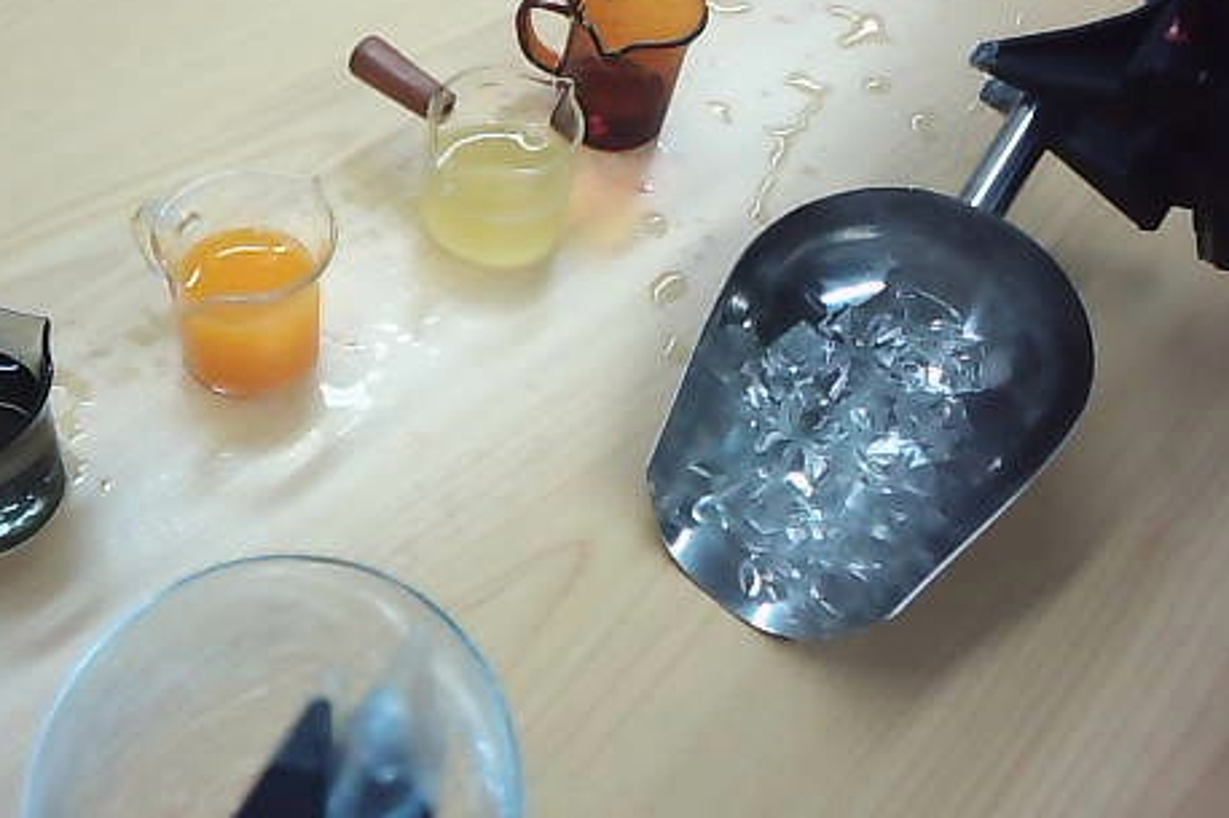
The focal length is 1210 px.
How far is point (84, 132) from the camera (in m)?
0.506
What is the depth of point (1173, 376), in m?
0.480
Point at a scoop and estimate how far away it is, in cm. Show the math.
Pixel: (854, 248)
Opposite edges: (683, 570), (1021, 233)
Span in pixels = √((1021 - 683)² + (570 - 233)²) = 477 px
True span ≈ 16.6 cm
Distance from the camera = focal length · true span / span in pixels = 1210 · 16.6 / 477 = 42.1 cm
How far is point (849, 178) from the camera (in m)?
0.536
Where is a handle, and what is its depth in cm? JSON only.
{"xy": [382, 65], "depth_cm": 48.8}
